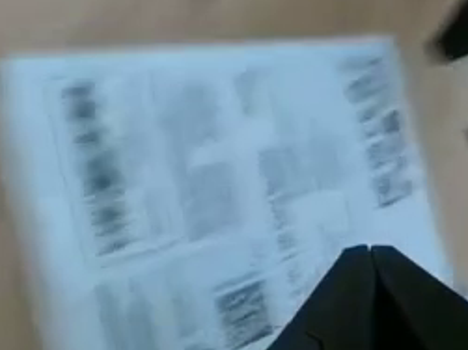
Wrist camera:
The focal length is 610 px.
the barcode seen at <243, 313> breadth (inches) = 0.5
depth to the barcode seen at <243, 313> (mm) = 141
